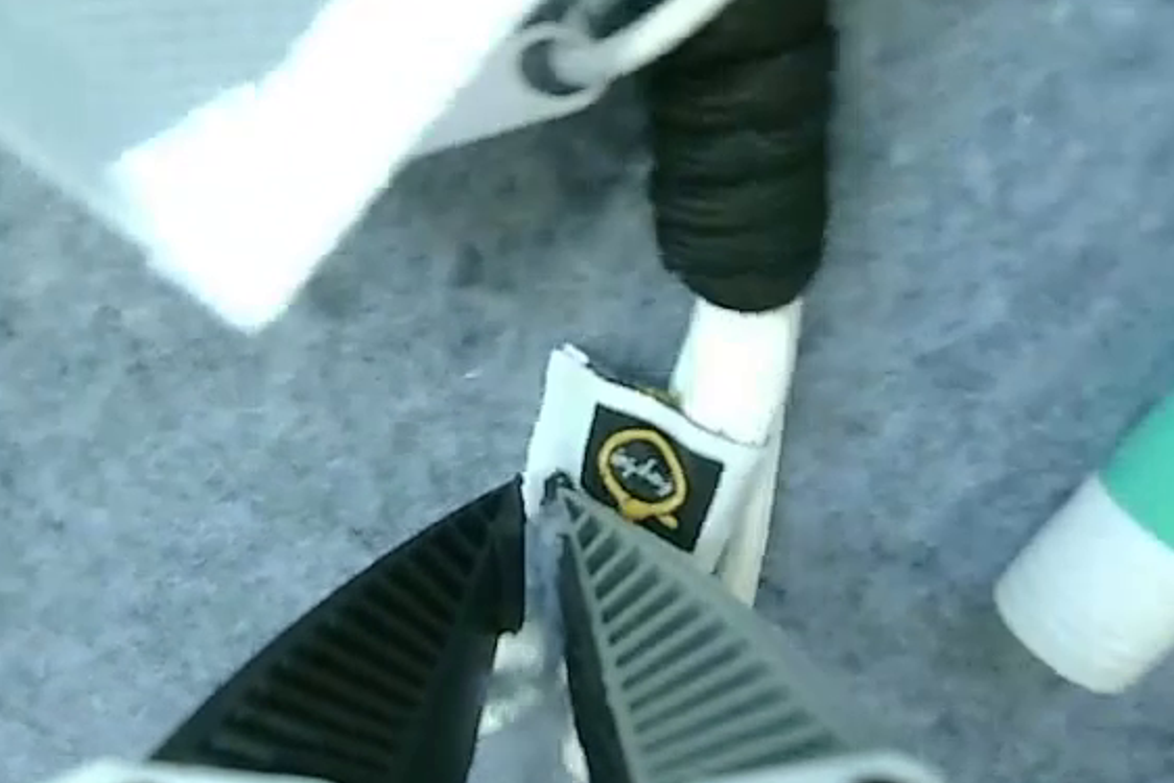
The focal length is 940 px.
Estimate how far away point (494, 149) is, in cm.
10.4
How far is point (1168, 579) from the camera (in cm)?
11.1
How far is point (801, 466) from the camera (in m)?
0.125
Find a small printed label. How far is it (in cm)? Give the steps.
Pixel: (642, 470)
Edges: (587, 443), (706, 508)
Size in pixels = √((706 - 587)² + (508 - 443)²) = 136 px
Physical size ≈ 1.7 cm
Distance from the camera = focal length · physical size / size in pixels = 940 · 1.7 / 136 = 11.8 cm
